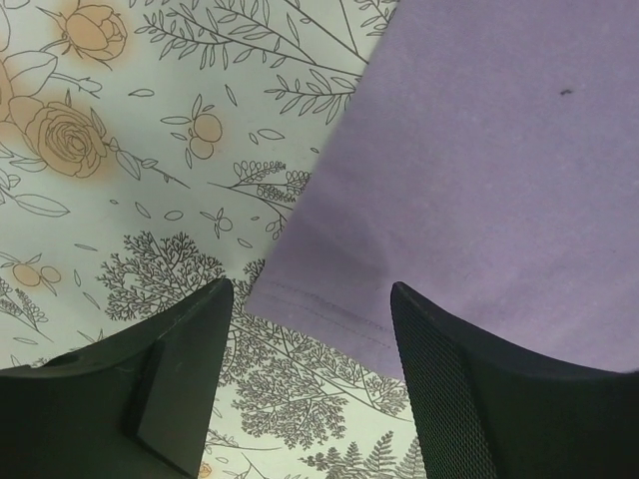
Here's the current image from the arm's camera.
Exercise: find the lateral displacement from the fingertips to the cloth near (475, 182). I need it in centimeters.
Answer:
Around 6.1 cm right.
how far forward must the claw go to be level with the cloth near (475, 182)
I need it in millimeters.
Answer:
Estimated 26 mm.
